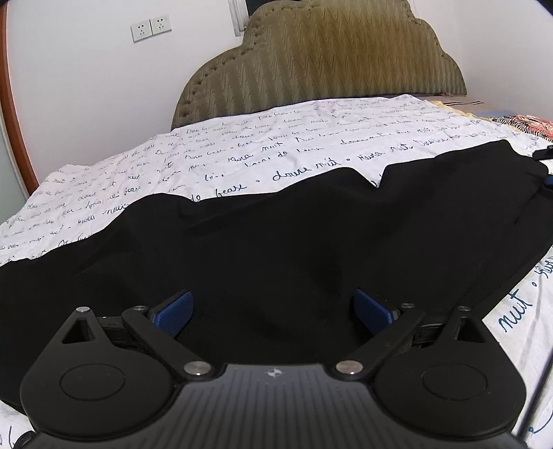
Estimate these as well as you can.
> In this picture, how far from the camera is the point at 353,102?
About 720 mm.
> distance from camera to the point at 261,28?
About 886 mm.
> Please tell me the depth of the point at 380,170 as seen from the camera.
About 288 mm.
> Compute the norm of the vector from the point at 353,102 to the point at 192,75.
About 708 mm.
